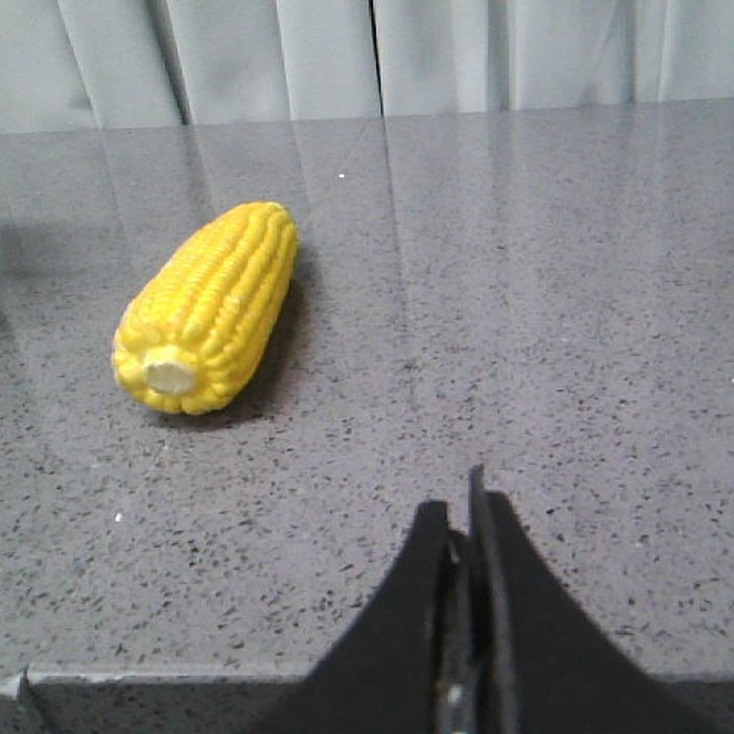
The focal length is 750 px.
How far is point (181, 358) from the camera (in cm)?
26.3
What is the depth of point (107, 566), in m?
0.220
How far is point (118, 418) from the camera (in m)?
0.290
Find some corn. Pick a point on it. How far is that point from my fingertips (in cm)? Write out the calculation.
Where the fingertips would meet: at (470, 556), depth ≈ 11.7 cm
Corn: at (188, 343), depth ≈ 26.3 cm
Forward = object depth - fingertip depth = 26.3 - 11.7 = 14.6 cm
Right of the fingertips ≈ -9.4 cm
Down from the fingertips ≈ -3.4 cm
Total distance = √(forward² + right² + down²) = √(14.6² + (-9.4)² + (-3.4)²) = 17.7 cm
